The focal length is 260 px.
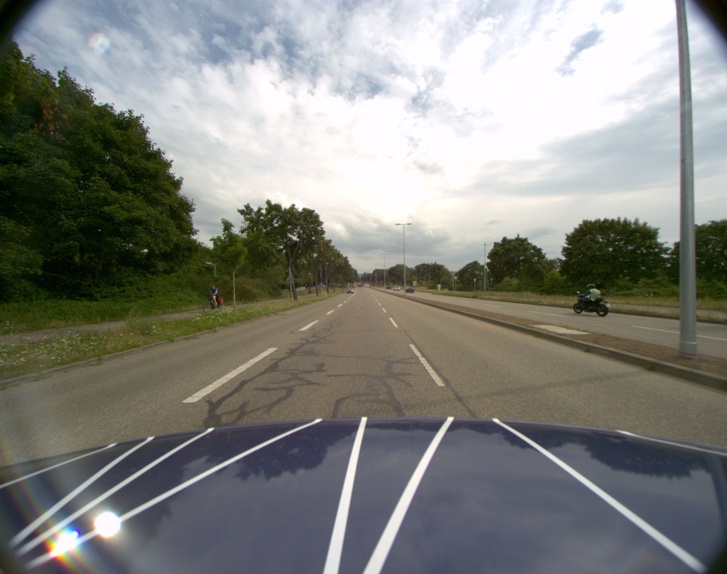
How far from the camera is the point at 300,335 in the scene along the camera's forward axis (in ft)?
30.8

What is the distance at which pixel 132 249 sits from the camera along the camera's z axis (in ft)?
41.2

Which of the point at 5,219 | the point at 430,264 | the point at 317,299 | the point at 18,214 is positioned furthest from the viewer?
the point at 430,264

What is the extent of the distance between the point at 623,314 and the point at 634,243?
3373 centimetres

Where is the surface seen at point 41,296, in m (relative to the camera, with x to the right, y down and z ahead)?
(-14.21, 0.30, 11.20)

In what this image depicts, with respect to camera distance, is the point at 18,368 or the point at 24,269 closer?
the point at 18,368

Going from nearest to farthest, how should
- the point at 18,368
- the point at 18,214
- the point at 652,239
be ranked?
1. the point at 18,368
2. the point at 18,214
3. the point at 652,239

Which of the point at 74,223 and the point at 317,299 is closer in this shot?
the point at 74,223

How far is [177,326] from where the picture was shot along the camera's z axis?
10.7 meters

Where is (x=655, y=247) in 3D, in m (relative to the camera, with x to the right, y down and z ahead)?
(39.73, -5.85, 34.88)

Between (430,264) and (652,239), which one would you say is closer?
(652,239)

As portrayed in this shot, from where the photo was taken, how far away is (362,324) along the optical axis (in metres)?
11.3

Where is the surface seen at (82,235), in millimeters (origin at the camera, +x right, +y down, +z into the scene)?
(-12973, -2524, 11740)

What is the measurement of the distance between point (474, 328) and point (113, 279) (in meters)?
19.1

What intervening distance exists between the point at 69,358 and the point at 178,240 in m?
12.7

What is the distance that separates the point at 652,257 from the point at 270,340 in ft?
162

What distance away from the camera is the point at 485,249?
4233 centimetres

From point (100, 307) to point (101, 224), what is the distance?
169 inches

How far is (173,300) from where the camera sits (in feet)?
57.1

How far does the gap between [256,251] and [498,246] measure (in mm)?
42537

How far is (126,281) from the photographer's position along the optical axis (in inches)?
608

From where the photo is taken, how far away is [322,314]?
1687cm

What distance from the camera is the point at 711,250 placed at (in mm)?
31689
